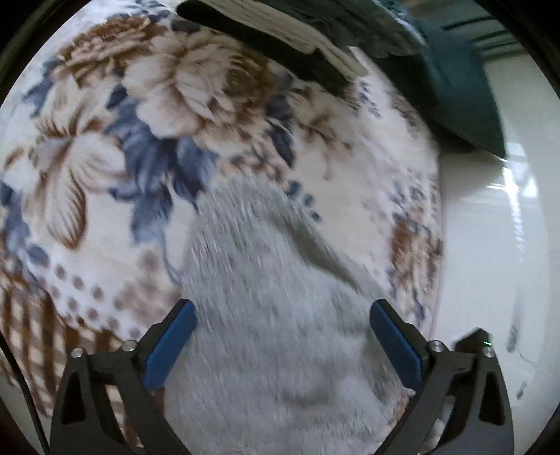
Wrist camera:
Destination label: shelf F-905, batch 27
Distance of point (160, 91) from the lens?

15 cm.

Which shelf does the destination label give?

The label gives shelf F-905.

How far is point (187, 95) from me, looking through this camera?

16 cm.

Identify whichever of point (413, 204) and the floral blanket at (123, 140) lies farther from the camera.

Point (413, 204).

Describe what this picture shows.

A gripper with two dark jaws and blue pads is held over a crumpled grey cloth lying on fabric with a floral pattern, with more folded fabric at the top.

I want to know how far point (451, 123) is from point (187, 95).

86 cm.

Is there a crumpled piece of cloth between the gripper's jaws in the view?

Yes, there is.

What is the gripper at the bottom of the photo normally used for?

It is used for grasping and picking things up.

